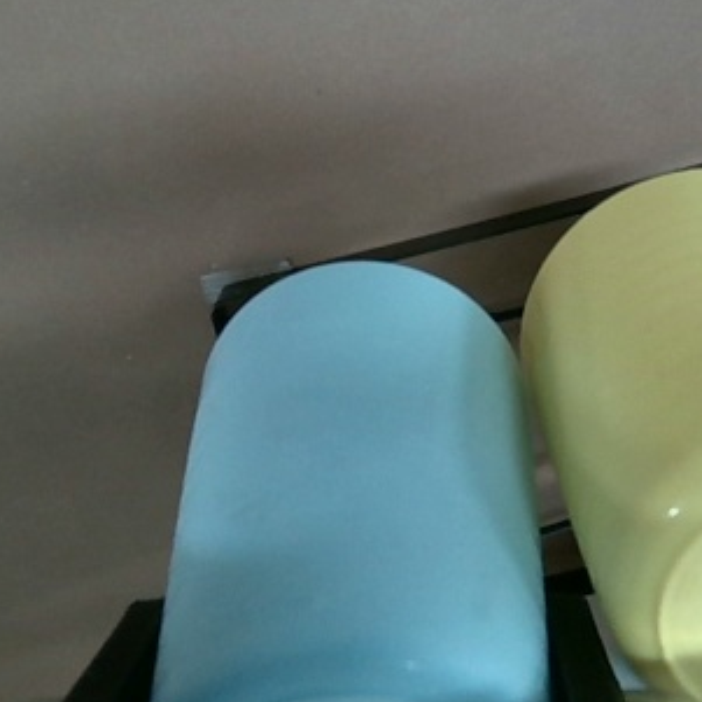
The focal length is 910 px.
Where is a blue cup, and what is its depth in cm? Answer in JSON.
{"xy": [351, 691], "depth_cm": 11.4}
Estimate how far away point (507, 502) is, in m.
0.15
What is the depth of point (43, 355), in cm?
27.4
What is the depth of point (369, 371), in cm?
15.7
